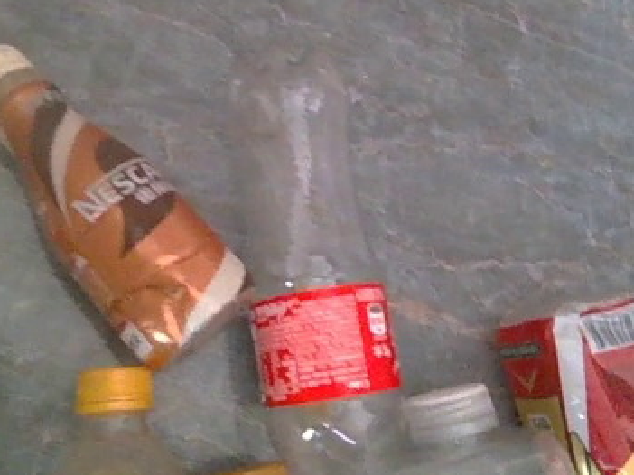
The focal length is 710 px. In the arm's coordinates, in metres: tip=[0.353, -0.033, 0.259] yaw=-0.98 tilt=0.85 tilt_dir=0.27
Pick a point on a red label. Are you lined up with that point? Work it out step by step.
Red label: at (324, 340)
Where the gripper would land if lowered vertically: (127, 429)
Gap right in the image ≈ 0.076 m
Gap up in the image ≈ 0.034 m
Image right, in the arm's axes = (cos(yaw), sin(yaw)) = (cos(-0.98), sin(-0.98)) = (0.557, -0.830)
Image up, in the arm's axes = (-sin(yaw), cos(yaw)) = (0.830, 0.557)
Move = gap right · image right + gap up · image up = 0.076 · (0.557, -0.830) + 0.034 · (0.830, 0.557) = (0.071, -0.044) m
New position = tip + move = (0.353, -0.033) + (0.071, -0.044) = (0.424, -0.077) m
Length of the move = √(0.071² + (-0.044)²) = 0.084 m
Lined up (within 0.02 m)? 0.084 ≥ 0.02, so no
